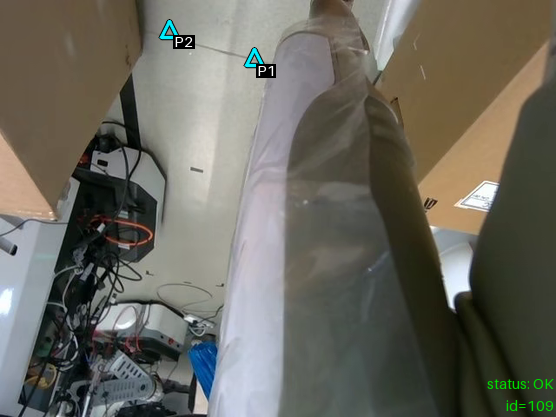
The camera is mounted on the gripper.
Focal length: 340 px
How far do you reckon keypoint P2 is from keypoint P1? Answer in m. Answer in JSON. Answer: {"result_m": 0.200}
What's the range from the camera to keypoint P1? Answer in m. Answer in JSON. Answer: {"result_m": 0.813}
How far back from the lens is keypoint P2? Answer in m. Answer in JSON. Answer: {"result_m": 0.775}
